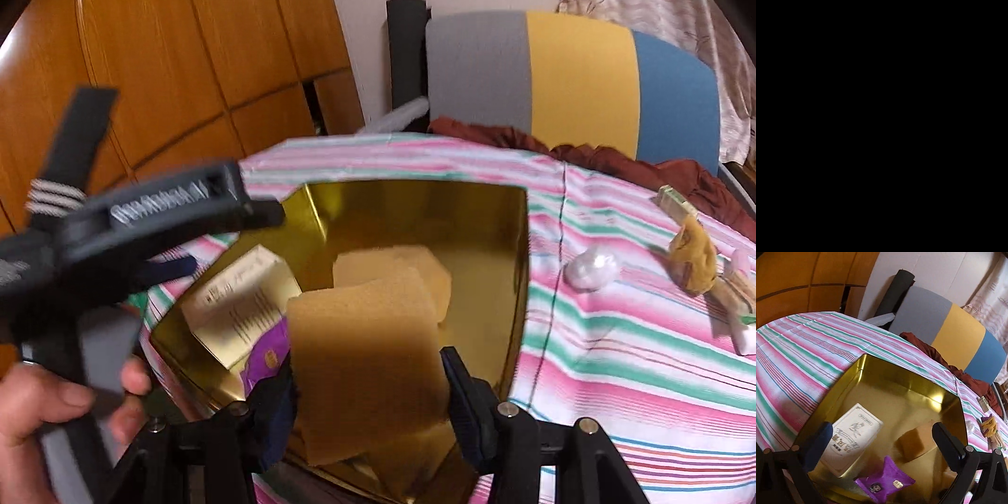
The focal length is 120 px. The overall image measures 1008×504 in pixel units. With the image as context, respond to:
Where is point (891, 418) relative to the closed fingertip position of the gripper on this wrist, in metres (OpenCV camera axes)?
(0.018, 0.035, 0.100)

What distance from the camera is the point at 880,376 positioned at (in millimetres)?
300

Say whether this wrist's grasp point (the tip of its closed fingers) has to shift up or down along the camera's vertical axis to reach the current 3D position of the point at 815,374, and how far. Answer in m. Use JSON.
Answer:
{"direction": "up", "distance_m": 0.054}

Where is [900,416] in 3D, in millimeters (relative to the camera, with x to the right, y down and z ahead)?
(39, 81, 236)

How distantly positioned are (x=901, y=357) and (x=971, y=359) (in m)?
0.820

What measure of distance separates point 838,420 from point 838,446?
36 millimetres

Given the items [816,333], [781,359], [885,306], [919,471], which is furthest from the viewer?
[885,306]

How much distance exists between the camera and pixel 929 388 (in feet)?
0.925

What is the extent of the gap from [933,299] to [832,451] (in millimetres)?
1091

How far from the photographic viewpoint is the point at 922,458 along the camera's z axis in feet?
0.589

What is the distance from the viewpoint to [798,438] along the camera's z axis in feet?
0.345

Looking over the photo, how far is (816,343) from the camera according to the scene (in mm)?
330

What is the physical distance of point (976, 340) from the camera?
0.733m

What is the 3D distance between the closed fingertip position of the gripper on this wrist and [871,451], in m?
0.089

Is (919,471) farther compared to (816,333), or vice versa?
(816,333)

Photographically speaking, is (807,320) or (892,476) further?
(807,320)

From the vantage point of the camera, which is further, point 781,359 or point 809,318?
point 809,318

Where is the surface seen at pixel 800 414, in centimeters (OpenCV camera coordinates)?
(-14.8, 6.3, 17.1)

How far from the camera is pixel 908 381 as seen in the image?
0.943 feet

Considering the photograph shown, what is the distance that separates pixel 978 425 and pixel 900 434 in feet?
1.071

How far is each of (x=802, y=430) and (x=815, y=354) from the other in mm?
242

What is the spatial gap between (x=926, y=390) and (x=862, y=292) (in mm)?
1310

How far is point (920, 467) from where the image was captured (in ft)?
0.544

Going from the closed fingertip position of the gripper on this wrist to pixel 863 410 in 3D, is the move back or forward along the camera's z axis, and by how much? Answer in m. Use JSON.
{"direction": "forward", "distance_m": 0.034}

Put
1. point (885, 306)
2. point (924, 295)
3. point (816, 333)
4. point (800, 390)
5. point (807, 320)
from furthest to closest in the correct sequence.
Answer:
point (885, 306)
point (924, 295)
point (807, 320)
point (816, 333)
point (800, 390)

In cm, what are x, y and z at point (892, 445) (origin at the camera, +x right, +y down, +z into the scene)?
(1.9, 12.0, 18.6)

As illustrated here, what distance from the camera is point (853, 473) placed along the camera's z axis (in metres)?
0.135
